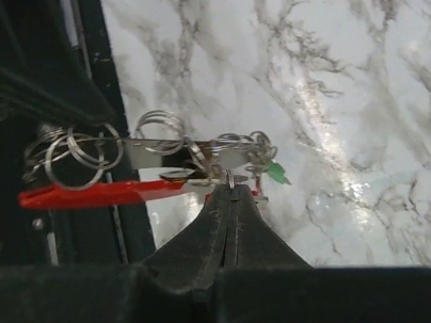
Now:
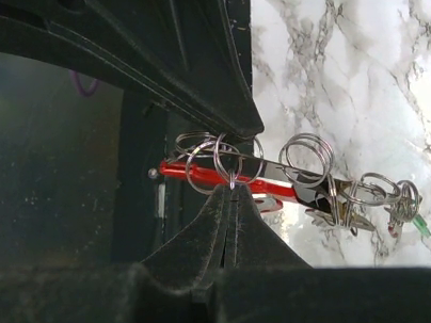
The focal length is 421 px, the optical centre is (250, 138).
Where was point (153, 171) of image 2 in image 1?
[37, 221]
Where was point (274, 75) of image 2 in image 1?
[145, 98]
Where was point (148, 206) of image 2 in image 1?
[39, 259]
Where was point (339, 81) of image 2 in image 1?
[208, 92]
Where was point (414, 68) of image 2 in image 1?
[272, 68]
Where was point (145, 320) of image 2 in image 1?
on the gripper
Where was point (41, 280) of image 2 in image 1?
on the gripper
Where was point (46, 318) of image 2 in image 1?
on the gripper
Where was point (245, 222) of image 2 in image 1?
on the gripper
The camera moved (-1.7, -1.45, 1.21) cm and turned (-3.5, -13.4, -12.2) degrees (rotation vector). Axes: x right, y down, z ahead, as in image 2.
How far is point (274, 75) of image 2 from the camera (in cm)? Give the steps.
Same point in image 1: (145, 98)
Lens distortion: small
Without the rotation = (145, 98) rotated by (3.5, 13.4, 12.2) degrees = (258, 63)
Shift in x = 258 - 274 = -16 px
Pixels from centre = 258 - 250 = 8 px
Depth = (focal length * move right - pixels from centre * move ahead) / shift = (421 * (-1.7) - 8 * 1.21) / (-16) = (-715.7 - 9.68) / (-16) = -725.38 / (-16) = 45.3 cm
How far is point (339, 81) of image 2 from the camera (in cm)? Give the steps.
Same point in image 1: (208, 92)
Lens distortion: small
Without the rotation = (208, 92) rotated by (3.5, 13.4, 12.2) degrees = (320, 68)
Shift in x = 320 - 339 = -19 px
Pixels from centre = 320 - 250 = 70 px
Depth = (focal length * move right - pixels from centre * move ahead) / shift = (421 * (-1.7) - 70 * 1.21) / (-19) = (-715.7 - 84.7) / (-19) = -800.4 / (-19) = 42.1 cm
